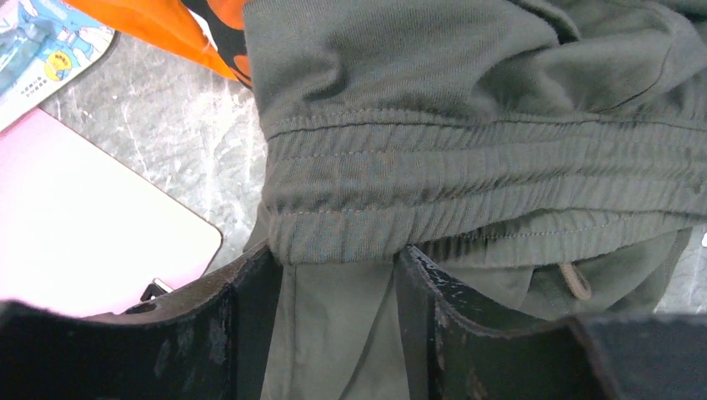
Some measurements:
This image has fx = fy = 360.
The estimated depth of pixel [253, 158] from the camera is 27 cm.
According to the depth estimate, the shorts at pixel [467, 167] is 14 cm from the camera.
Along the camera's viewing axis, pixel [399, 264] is 13 cm out.
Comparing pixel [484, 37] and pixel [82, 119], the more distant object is pixel [82, 119].
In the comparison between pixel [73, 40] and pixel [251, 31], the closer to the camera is pixel [251, 31].
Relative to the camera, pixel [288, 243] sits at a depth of 13 cm.
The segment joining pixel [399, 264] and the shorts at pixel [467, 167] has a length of 5 cm.
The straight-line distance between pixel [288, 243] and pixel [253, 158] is 16 cm.
